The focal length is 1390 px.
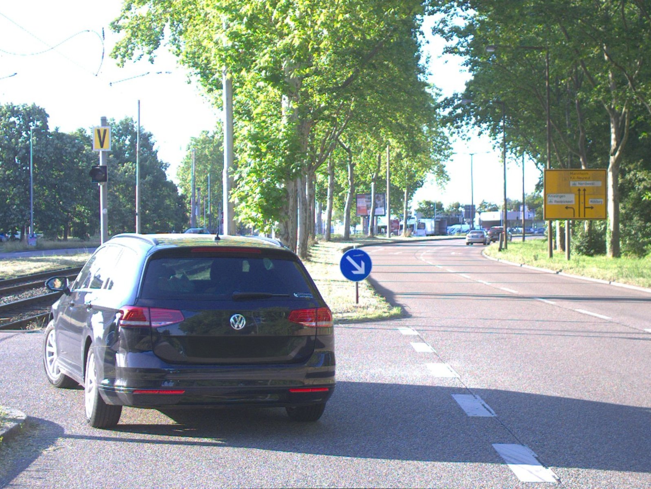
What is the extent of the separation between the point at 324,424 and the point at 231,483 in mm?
1787

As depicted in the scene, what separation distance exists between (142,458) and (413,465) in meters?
1.84

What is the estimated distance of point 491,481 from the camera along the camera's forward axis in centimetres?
855

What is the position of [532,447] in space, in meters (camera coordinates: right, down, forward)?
(1.47, 1.43, 9.91)

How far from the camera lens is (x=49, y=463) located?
29.6 feet

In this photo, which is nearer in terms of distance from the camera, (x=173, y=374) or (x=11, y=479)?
(x=11, y=479)

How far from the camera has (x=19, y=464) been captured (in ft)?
29.6

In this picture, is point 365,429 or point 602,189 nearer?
point 365,429

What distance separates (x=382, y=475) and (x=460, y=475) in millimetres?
506

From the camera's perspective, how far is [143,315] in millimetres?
9529

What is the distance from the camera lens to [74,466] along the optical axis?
8962mm

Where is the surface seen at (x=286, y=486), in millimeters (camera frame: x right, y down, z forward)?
(-234, 1428, 8306)

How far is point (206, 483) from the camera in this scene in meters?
8.35

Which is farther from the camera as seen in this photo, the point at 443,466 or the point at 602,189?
the point at 602,189

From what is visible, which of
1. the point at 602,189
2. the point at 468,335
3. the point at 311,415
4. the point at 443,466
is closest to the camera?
the point at 443,466

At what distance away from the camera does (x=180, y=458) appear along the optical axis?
9.34m

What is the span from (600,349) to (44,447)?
1040 cm

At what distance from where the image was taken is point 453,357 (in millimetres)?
16914

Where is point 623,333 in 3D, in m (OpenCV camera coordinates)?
(4.65, 1.37, 21.72)

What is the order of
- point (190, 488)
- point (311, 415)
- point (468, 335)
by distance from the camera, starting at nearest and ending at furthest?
point (190, 488), point (311, 415), point (468, 335)

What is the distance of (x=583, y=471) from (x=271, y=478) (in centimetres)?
202

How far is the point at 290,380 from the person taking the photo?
9622 millimetres

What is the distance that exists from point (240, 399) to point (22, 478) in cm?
162
